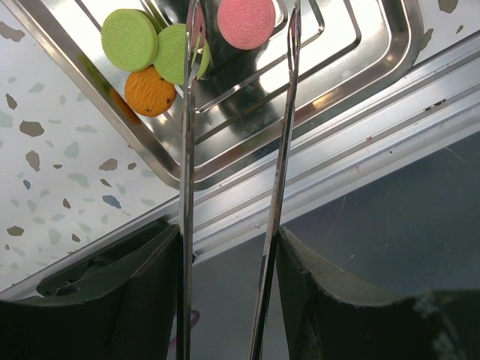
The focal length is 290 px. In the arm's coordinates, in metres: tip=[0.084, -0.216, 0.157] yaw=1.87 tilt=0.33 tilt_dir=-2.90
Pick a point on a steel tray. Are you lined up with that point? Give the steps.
Steel tray: pixel (361, 44)
Where the gripper would land: (231, 132)
Gap right in the image ≈ 0.107 m
Gap up in the image ≈ 0.077 m
Image right, in the arm's axes = (cos(yaw), sin(yaw)) = (cos(1.87), sin(1.87)) = (-0.295, 0.956)
Image up, in the arm's axes = (-sin(yaw), cos(yaw)) = (-0.956, -0.295)
Move = gap right · image right + gap up · image up = 0.107 · (-0.295, 0.956) + 0.077 · (-0.956, -0.295) = (-0.105, 0.080) m
Target = tip + move = (0.084, -0.216) + (-0.105, 0.080) = (-0.021, -0.136) m
Distance to move = √((-0.105)² + 0.080²) = 0.132 m
Lined up (within 0.02 m)? 0.132 ≥ 0.02, so no
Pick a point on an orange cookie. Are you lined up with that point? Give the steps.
Orange cookie: pixel (151, 95)
Where the gripper would land: (231, 132)
Gap right in the image ≈ -0.067 m
Gap up in the image ≈ 0.036 m
Image right, in the arm's axes = (cos(yaw), sin(yaw)) = (cos(1.87), sin(1.87)) = (-0.295, 0.956)
Image up, in the arm's axes = (-sin(yaw), cos(yaw)) = (-0.956, -0.295)
Move = gap right · image right + gap up · image up = -0.067 · (-0.295, 0.956) + 0.036 · (-0.956, -0.295) = (-0.015, -0.075) m
Target = tip + move = (0.084, -0.216) + (-0.015, -0.075) = (0.069, -0.291) m
Distance to move = √((-0.015)² + (-0.075)²) = 0.076 m
Lined up (within 0.02 m)? 0.076 ≥ 0.02, so no
